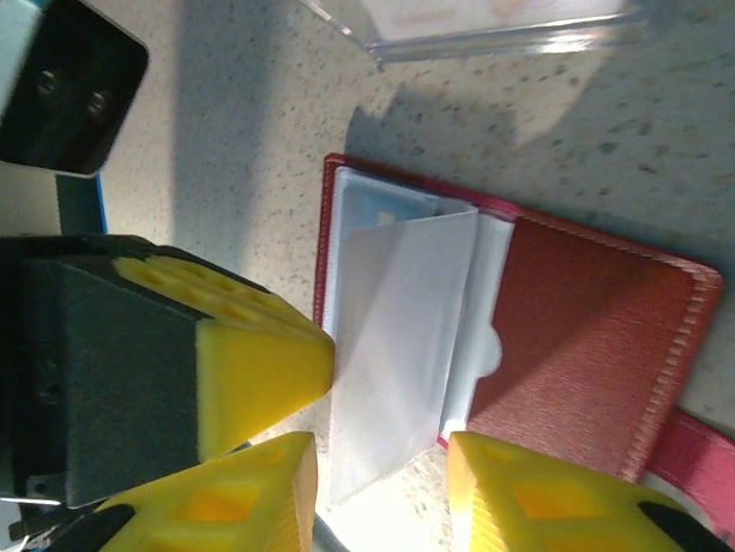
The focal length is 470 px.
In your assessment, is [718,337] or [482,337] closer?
[718,337]

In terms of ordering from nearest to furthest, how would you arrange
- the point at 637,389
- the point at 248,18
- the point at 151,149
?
1. the point at 637,389
2. the point at 248,18
3. the point at 151,149

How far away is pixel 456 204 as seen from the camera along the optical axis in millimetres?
164

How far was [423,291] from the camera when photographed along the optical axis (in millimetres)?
149

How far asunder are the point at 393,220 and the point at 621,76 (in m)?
0.092

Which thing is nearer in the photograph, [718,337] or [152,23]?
[718,337]

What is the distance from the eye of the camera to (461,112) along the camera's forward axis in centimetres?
16.1

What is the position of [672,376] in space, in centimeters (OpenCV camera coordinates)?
(8.0, 2.6, 12.0)

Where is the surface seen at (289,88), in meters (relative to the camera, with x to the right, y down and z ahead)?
(-0.039, -0.095, 0.238)

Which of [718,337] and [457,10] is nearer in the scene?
[718,337]

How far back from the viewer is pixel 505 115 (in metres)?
0.148

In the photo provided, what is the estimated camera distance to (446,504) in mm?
199

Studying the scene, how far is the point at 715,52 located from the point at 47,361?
6.81 inches

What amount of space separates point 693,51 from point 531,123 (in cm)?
4.3

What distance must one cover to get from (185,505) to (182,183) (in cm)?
34.7

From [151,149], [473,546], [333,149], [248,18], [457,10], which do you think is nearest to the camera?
[473,546]

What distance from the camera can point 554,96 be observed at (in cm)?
13.5

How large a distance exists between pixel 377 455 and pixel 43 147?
13.4 centimetres

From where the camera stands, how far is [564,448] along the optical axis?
148mm

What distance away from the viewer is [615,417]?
0.434ft

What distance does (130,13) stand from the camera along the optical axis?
15.86 inches

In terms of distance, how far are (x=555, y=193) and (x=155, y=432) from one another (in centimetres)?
12.6

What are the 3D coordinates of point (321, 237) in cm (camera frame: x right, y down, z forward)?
(-2.2, -1.9, 23.4)
